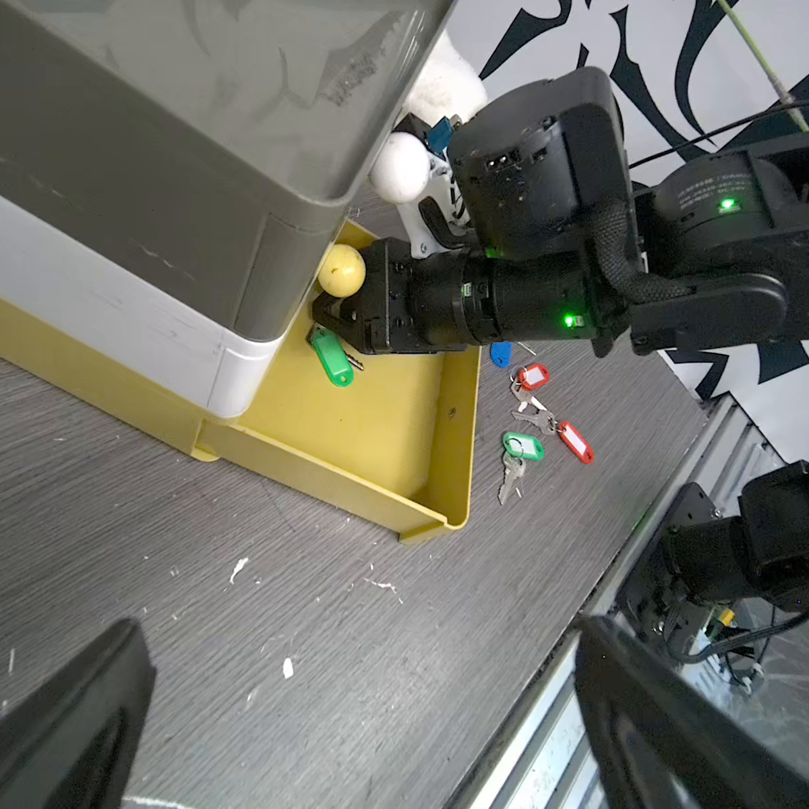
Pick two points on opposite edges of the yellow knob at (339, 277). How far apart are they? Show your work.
Physical span ≈ 2.9 cm
Opposite edges: (331, 294), (355, 248)
Apparent span = sqrt((355 - 331)^2 + (294 - 248)^2) = 52 px
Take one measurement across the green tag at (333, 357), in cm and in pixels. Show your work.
Physical span ≈ 5.2 cm
Opposite edges: (316, 326), (348, 385)
Apparent span = sqrt((348 - 316)^2 + (385 - 326)^2) = 67 px
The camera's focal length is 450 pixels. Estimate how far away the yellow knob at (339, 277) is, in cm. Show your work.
Distance from the camera = focal length * physical span / apparent span = 450 * 2.9 / 52 = 25.1 cm
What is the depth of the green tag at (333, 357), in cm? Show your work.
Distance from the camera = focal length * physical span / apparent span = 450 * 5.2 / 67 = 34.9 cm
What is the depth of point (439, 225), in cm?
28.6
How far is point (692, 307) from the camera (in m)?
0.192
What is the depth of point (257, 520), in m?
0.296
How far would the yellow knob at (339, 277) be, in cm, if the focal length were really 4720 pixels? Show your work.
Distance from the camera = focal length * physical span / apparent span = 4720 * 2.9 / 52 = 263.2 cm
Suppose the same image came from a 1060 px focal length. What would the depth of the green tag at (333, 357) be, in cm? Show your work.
Distance from the camera = focal length * physical span / apparent span = 1060 * 5.2 / 67 = 82.3 cm
